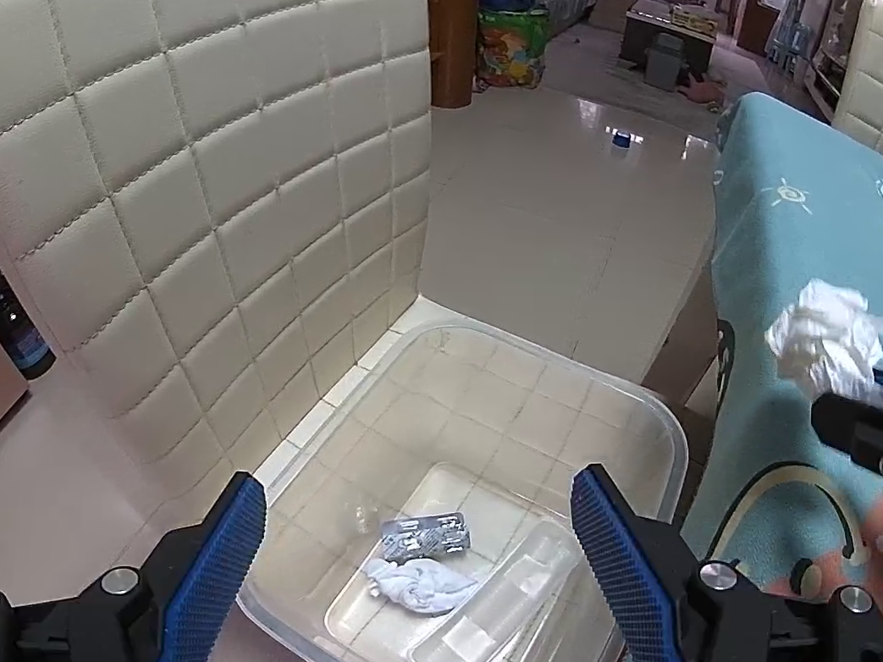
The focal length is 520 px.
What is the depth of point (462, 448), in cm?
49.0
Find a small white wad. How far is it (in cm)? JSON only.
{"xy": [419, 586], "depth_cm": 38.2}
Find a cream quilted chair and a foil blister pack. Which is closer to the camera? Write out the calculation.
Cream quilted chair: at (182, 120), depth ≈ 26.4 cm
Foil blister pack: at (427, 535), depth ≈ 41.8 cm
Depths: 26.4 < 41.8
Closer to the camera: cream quilted chair
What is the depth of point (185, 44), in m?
0.243
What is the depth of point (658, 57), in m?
2.501
